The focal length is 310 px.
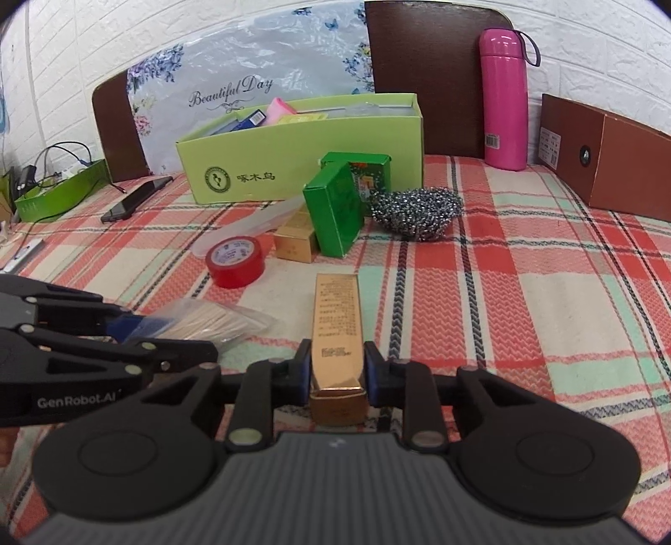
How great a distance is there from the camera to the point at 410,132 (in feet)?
0.847

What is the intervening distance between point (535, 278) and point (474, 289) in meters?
0.055

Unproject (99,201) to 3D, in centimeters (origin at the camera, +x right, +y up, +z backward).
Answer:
(-47.7, 14.4, -48.1)

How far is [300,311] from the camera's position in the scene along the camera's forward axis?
0.203 meters

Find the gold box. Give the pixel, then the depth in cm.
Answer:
[336, 319], 13.9 cm

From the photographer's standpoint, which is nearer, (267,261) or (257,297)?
(257,297)

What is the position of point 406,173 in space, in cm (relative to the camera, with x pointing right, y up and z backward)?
(6.8, 9.6, -28.7)

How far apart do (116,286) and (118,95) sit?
1.670 feet

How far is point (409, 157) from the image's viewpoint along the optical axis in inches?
10.83

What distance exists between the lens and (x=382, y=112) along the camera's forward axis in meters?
0.384

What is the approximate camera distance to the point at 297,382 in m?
0.093

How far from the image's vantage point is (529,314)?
0.176 m

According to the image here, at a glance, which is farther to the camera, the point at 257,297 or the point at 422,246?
the point at 422,246

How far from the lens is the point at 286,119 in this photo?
1.207 feet

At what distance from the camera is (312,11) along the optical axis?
33.2cm

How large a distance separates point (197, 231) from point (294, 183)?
0.115 metres

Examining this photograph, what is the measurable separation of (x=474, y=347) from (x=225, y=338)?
14.7 centimetres

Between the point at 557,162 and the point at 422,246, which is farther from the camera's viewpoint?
the point at 557,162

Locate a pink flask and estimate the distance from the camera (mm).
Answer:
[503,101], 309 mm
